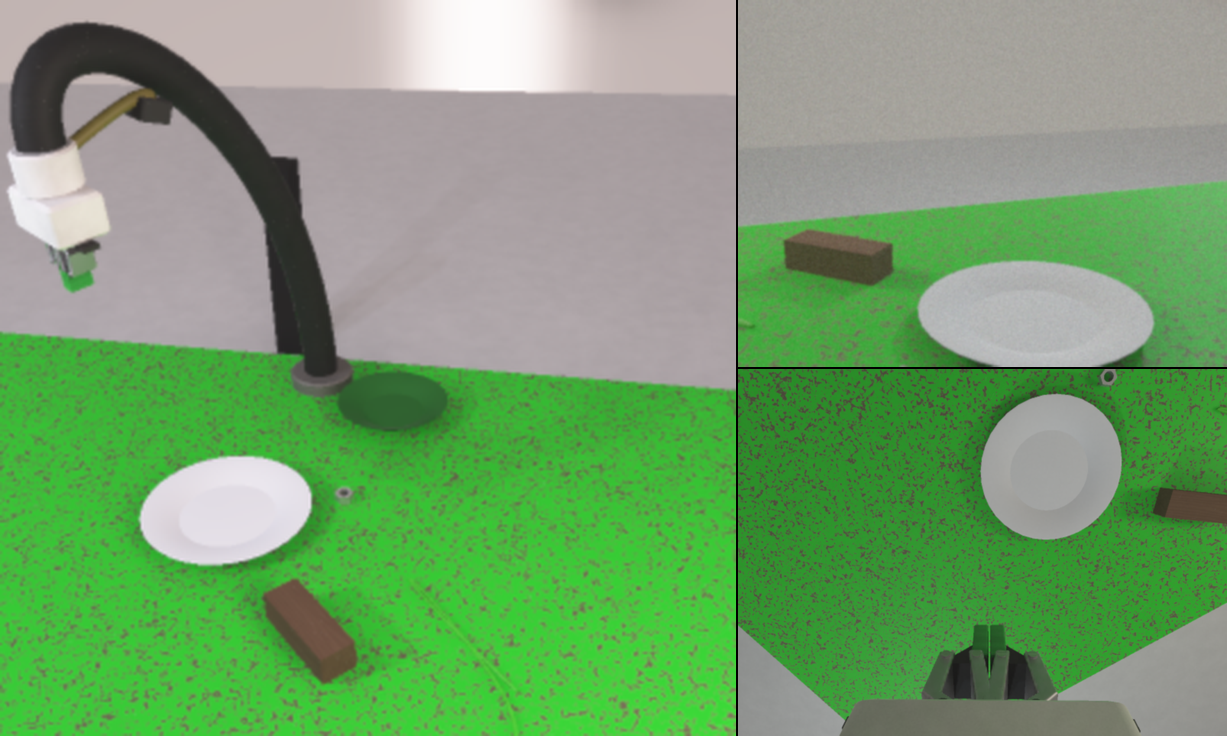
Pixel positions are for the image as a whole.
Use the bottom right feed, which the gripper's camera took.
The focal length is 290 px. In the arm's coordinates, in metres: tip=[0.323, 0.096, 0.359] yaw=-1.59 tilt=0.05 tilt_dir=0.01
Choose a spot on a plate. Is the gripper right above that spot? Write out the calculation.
Plate: pixel (1050, 466)
Where the gripper would land: (989, 527)
Error right in the picture: about 0.090 m
Error up in the picture: about 0.091 m
Picture right, in the arm's axes = (cos(yaw), sin(yaw)) = (cos(-1.59), sin(-1.59)) = (-0.019, -1.000)
Picture up, in the arm's axes = (-sin(yaw), cos(yaw)) = (1.000, -0.019)
Move = error right * picture right + error up * picture up = 0.090 * (-0.019, -1.000) + 0.091 * (1.000, -0.019) = (0.089, -0.092) m
Goal = tip + move = (0.323, 0.096) + (0.089, -0.092) = (0.412, 0.004) m
Length of the move = sqrt(0.089^2 + (-0.092)^2) = 0.128 m
Lined up (within 0.02 m)? 0.128 >= 0.02, so no
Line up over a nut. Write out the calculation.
Nut: pixel (1112, 377)
Where the gripper would land: (989, 527)
Error right in the picture: about 0.164 m
Error up in the picture: about 0.201 m
Picture right, in the arm's axes = (cos(yaw), sin(yaw)) = (cos(-1.59), sin(-1.59)) = (-0.019, -1.000)
Picture up, in the arm's axes = (-sin(yaw), cos(yaw)) = (1.000, -0.019)
Move = error right * picture right + error up * picture up = 0.164 * (-0.019, -1.000) + 0.201 * (1.000, -0.019) = (0.198, -0.168) m
Goal = tip + move = (0.323, 0.096) + (0.198, -0.168) = (0.521, -0.072) m
Length of the move = sqrt(0.198^2 + (-0.168)^2) = 0.260 m
Lined up already (within 0.02 m)? 0.260 >= 0.02, so no
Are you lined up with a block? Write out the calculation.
Block: pixel (1191, 505)
Where the gripper would land: (989, 527)
Error right in the picture: about 0.284 m
Error up in the picture: about 0.036 m
Picture right, in the arm's axes = (cos(yaw), sin(yaw)) = (cos(-1.59), sin(-1.59)) = (-0.019, -1.000)
Picture up, in the arm's axes = (-sin(yaw), cos(yaw)) = (1.000, -0.019)
Move = error right * picture right + error up * picture up = 0.284 * (-0.019, -1.000) + 0.036 * (1.000, -0.019) = (0.031, -0.285) m
Goal = tip + move = (0.323, 0.096) + (0.031, -0.285) = (0.354, -0.189) m
Length of the move = sqrt(0.031^2 + (-0.285)^2) = 0.287 m
Lined up (within 0.02 m)? 0.287 >= 0.02, so no
